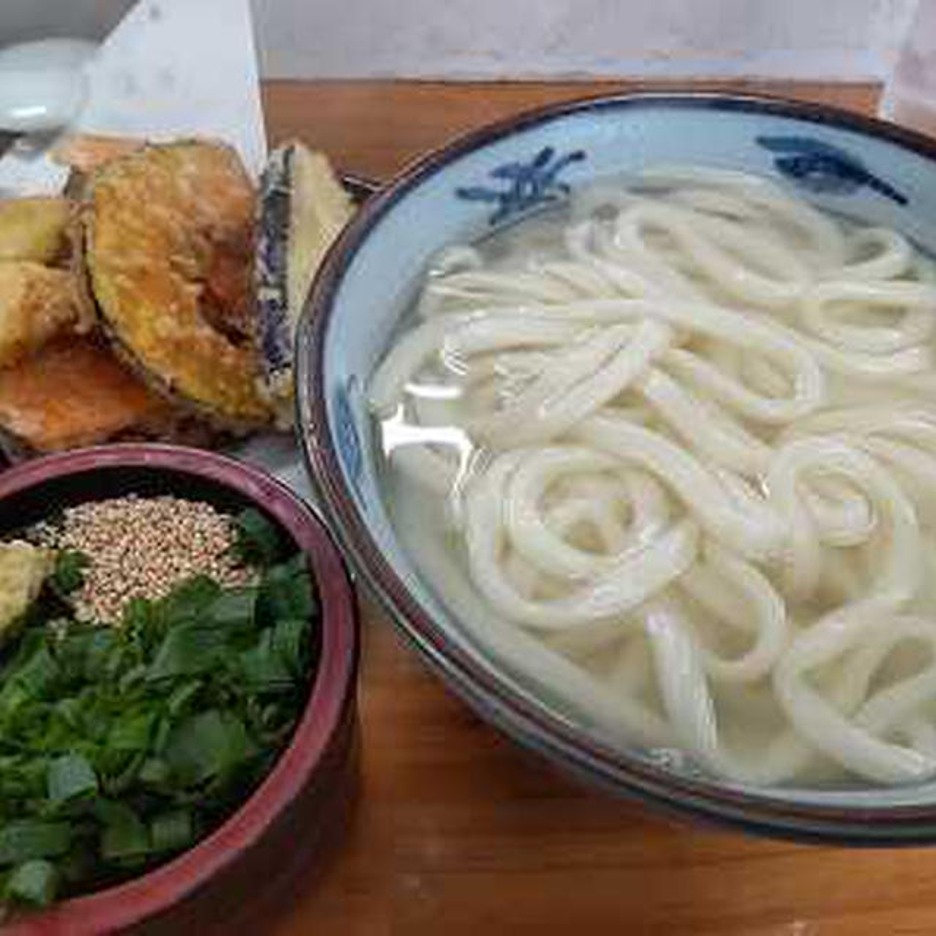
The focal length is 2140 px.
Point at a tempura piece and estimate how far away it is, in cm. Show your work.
Position in the image: (179, 275)
Edges: (149, 146), (217, 424)
Span in pixels = sqrt((217 - 149)^2 + (424 - 146)^2) = 286 px
Actual span: about 8.5 cm
Depth = focal length * actual span / span in pixels = 2140 * 8.5 / 286 = 63.6 cm
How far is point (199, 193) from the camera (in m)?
0.66
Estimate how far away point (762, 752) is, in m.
0.52
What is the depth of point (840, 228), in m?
0.64
